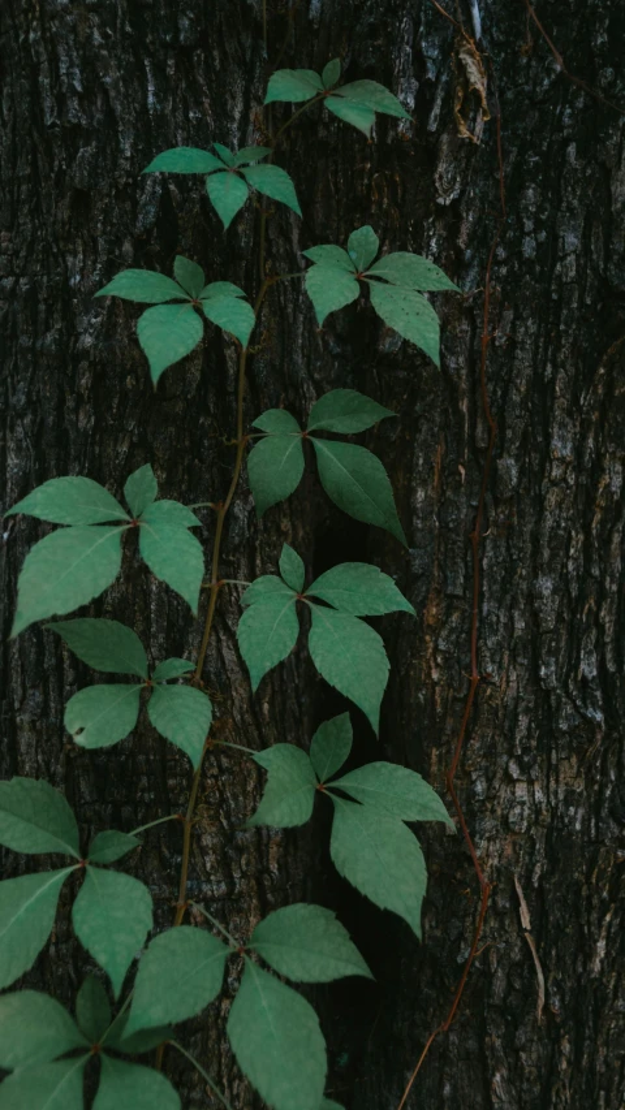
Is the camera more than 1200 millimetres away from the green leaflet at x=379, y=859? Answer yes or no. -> no
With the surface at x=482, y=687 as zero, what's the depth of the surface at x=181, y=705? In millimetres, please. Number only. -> -111
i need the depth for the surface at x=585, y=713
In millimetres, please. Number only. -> 629
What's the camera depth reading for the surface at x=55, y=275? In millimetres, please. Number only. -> 592
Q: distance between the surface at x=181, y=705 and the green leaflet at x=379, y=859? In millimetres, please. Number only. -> 106
